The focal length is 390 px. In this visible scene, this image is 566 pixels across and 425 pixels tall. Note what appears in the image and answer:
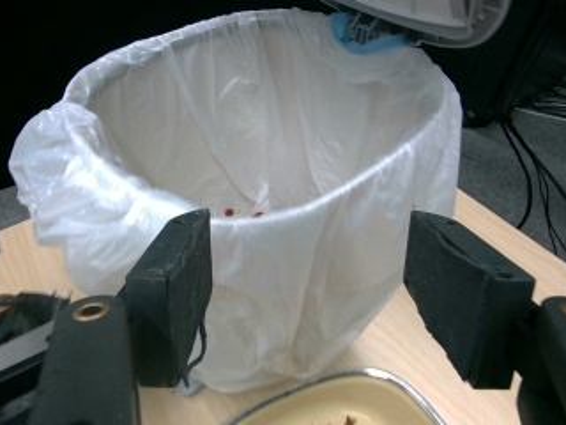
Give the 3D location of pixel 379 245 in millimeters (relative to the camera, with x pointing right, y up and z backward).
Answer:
(50, -17, -202)

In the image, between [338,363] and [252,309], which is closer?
[252,309]

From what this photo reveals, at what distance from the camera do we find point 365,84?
0.262m

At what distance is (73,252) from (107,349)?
0.126 meters

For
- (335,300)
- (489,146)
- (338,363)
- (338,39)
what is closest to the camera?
(335,300)

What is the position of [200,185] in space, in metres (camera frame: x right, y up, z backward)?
(-0.076, 0.025, -0.356)

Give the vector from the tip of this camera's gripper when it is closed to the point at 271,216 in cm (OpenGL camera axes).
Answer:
(-1.1, 0.5, -4.6)

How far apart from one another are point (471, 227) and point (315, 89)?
28.9cm

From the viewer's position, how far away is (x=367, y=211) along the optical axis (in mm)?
180

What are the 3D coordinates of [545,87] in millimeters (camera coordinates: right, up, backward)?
(1209, 575, -1781)

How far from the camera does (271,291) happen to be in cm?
18.6

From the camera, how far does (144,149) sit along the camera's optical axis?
289 mm

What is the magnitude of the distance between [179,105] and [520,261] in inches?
15.93

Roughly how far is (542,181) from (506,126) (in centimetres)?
32.4

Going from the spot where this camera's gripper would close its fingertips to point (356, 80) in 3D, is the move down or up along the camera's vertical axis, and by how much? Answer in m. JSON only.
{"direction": "up", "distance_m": 0.095}

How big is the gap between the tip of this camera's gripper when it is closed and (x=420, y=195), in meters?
0.109

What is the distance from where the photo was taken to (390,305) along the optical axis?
1.301ft

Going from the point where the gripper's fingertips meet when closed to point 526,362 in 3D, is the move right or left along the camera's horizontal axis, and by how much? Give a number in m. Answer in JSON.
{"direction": "right", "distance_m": 0.036}

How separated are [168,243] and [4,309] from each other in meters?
0.292

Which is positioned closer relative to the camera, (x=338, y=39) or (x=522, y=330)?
(x=522, y=330)

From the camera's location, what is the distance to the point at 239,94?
320 mm

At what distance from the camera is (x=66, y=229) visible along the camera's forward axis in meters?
0.168

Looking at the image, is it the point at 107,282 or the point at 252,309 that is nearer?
the point at 107,282

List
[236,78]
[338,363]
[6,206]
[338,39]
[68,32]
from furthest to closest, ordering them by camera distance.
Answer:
[6,206]
[68,32]
[338,363]
[236,78]
[338,39]

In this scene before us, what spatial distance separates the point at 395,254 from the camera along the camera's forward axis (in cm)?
21.7

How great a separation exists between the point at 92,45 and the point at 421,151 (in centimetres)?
109.6

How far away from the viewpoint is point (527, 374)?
0.068 meters
